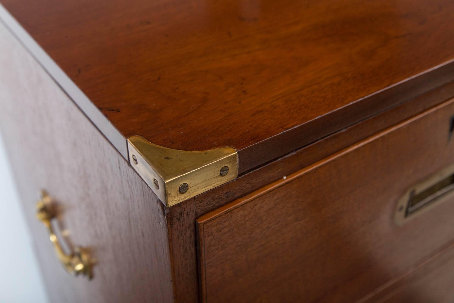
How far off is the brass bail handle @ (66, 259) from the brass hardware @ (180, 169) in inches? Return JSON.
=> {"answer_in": 9.0}
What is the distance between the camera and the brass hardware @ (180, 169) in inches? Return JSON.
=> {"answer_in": 12.6}
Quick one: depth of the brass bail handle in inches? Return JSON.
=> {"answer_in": 20.0}
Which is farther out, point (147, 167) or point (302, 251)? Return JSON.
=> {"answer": "point (302, 251)"}
